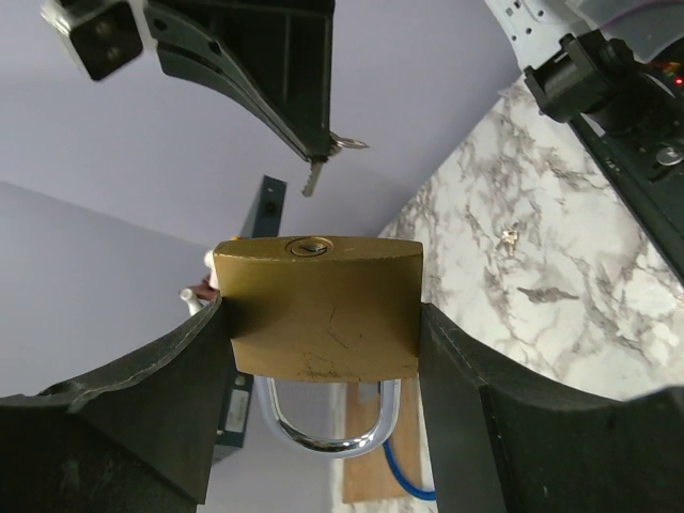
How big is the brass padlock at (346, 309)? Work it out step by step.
Actual size ≈ 6.2 cm
Edge pixels: (230, 309), (419, 309)
Apparent size = 419 - 230 = 189 px
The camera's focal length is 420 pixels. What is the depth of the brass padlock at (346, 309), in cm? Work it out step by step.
Depth = focal length * actual size / apparent size = 420 * 6.2 / 189 = 13.8 cm
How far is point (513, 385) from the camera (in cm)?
7.8
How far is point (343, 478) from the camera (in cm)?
79.3
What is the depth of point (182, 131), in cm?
82.4
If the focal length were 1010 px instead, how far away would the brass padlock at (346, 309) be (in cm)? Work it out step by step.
Depth = focal length * actual size / apparent size = 1010 * 6.2 / 189 = 33.1 cm
